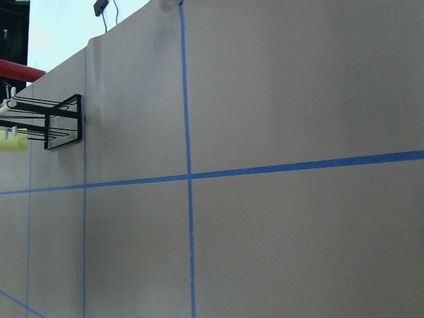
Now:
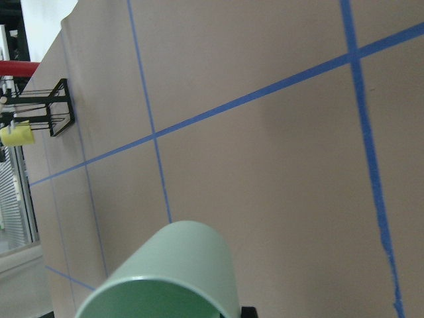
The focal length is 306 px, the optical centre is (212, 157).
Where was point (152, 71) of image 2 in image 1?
[200, 112]
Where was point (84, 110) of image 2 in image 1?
[98, 131]
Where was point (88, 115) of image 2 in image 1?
[102, 138]
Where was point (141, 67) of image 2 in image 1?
[187, 105]
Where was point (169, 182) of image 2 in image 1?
[198, 228]
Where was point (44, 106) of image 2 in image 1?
[43, 117]
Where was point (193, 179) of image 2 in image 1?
[232, 231]
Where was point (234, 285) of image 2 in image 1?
out of view
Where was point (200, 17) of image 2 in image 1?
[275, 74]
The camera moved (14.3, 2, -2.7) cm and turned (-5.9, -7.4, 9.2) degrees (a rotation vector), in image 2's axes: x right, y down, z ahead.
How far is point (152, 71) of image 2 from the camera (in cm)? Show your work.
Match in image 1: (200, 112)
Lens distortion: small
Without the rotation = (200, 112) rotated by (5.9, 7.4, -9.2) degrees = (230, 79)
Parallax in x = 230 - 152 = 78 px
Pixels from centre = 230 - 212 = 18 px
Depth = (focal length · move right - pixels from centre · move ahead) / parallax = (306 · 14.3 - 18 · (-2.7)) / 78 = (4375.8 - (-48.6)) / 78 = 4424.4 / 78 = 56.7 cm
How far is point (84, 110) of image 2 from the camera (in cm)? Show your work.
Match in image 1: (98, 131)
Lens distortion: small
Without the rotation = (98, 131) rotated by (5.9, 7.4, -9.2) degrees = (135, 116)
Parallax in x = 135 - 84 = 51 px
Pixels from centre = 135 - 212 = -77 px
Depth = (focal length · move right - pixels from centre · move ahead) / parallax = (306 · 14.3 - (-77) · (-2.7)) / 51 = (4375.8 - 207.9) / 51 = 4167.9 / 51 = 81.7 cm
